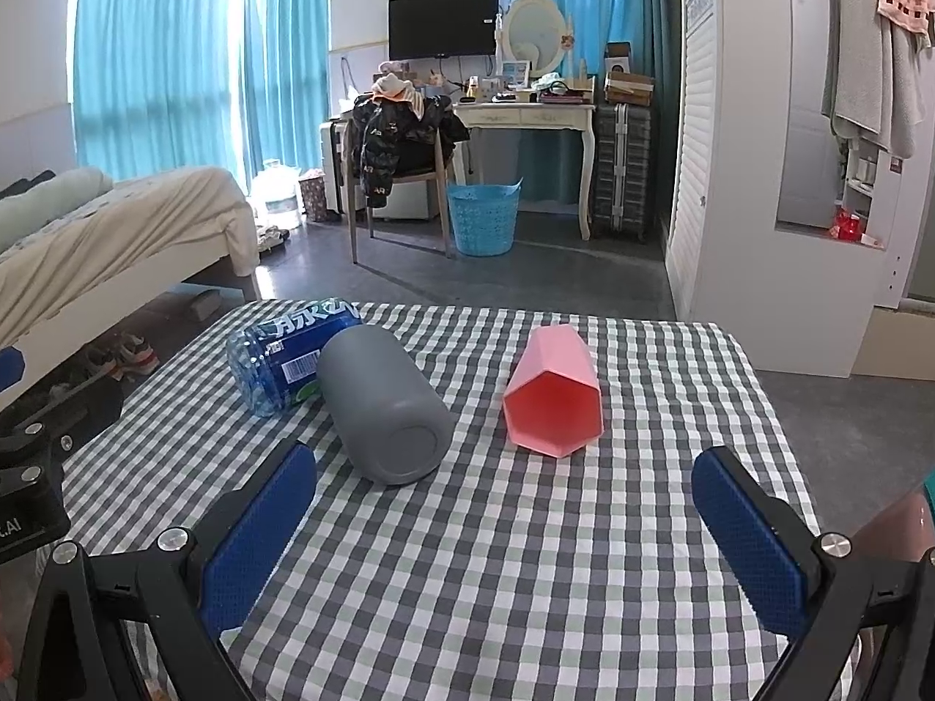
Of the grey cylinder and the blue basket at 483,211, the narrower object in reality is the grey cylinder.
Looking at the image, the grey cylinder is positioned relative to the blue basket at 483,211 in this vertical direction: down.
With the blue basket at 483,211 as reference, camera depth of the grey cylinder: closer.
